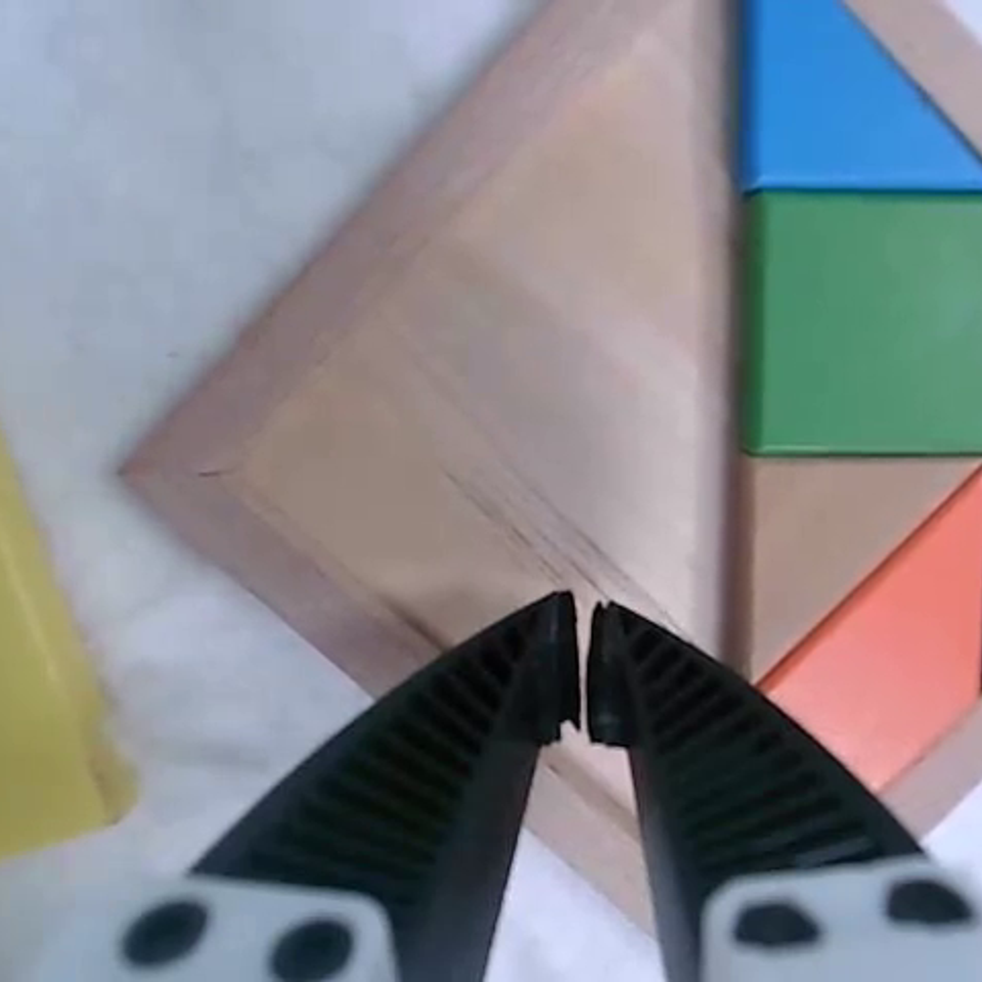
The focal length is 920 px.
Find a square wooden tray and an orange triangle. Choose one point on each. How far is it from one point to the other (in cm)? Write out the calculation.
Square wooden tray: pixel (502, 369), depth ≈ 13.0 cm
Orange triangle: pixel (876, 655), depth ≈ 13.2 cm
Offset across the image ≈ 6.7 cm
Depth offset = 13.2 − 13.0 = 0.2 cm
Total distance = √(offset across the image² + depth offset²) = √(6.7² + 0.2²) = 6.7 cm
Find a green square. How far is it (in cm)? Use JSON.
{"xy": [876, 316], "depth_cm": 12.5}
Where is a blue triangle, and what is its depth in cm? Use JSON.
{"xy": [835, 93], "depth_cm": 12.2}
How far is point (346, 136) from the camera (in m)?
0.126
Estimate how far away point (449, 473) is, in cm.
13.1
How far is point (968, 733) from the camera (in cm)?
13.5
